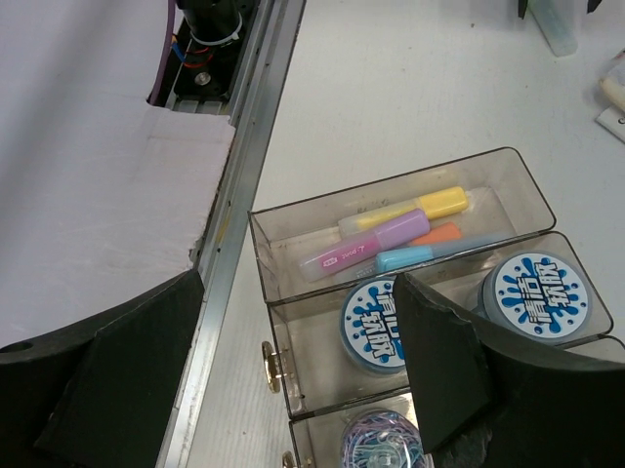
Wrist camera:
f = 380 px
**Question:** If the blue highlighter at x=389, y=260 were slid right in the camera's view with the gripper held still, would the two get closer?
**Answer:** no

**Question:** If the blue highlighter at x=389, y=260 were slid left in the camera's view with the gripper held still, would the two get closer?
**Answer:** yes

